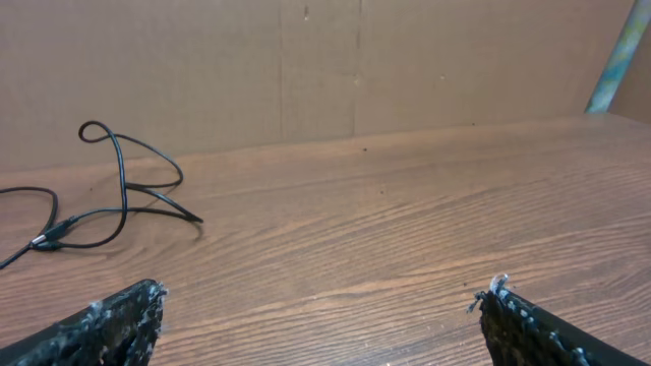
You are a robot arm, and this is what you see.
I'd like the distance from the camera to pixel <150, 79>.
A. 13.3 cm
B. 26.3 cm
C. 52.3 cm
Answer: C. 52.3 cm
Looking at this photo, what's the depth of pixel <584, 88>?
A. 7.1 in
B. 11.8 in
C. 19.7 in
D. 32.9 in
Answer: D. 32.9 in
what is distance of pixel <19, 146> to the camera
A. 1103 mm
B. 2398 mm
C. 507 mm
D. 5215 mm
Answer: C. 507 mm
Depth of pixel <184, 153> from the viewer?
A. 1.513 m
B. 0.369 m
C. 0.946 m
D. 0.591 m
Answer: D. 0.591 m
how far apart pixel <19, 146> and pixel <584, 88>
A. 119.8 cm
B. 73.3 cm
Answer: A. 119.8 cm
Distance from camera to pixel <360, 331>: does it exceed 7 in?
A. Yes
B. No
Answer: A. Yes
